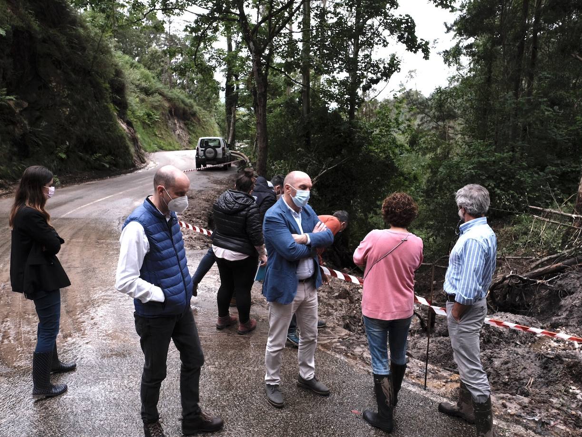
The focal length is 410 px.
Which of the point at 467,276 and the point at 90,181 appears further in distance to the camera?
the point at 90,181

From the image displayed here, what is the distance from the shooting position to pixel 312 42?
14.7 metres

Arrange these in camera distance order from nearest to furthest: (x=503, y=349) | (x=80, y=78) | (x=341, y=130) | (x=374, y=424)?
1. (x=374, y=424)
2. (x=503, y=349)
3. (x=341, y=130)
4. (x=80, y=78)

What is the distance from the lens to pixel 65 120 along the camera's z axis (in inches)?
745

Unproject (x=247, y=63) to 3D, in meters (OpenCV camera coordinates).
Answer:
(-1.80, -6.45, 17.30)

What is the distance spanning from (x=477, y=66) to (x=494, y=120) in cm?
493

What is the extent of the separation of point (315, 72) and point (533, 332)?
13.2 metres

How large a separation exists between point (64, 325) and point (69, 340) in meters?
0.49

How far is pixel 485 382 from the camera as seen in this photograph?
317cm

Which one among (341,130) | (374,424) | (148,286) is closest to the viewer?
(148,286)

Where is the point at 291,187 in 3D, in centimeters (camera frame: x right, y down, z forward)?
(1, -27, 363)

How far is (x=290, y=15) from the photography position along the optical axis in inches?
567

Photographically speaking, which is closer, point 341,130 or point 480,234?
point 480,234

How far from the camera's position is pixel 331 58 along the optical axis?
1498 cm

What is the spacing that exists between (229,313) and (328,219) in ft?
6.11

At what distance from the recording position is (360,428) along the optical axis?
3376 millimetres

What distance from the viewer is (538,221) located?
9612mm

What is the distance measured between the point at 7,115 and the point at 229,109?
14.4 meters

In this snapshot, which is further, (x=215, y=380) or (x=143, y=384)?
(x=215, y=380)

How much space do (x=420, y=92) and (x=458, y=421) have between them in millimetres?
30111

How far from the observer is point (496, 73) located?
796 inches

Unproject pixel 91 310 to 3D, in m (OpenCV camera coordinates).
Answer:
(-2.72, 1.26, 5.74)

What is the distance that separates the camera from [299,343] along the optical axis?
387 cm
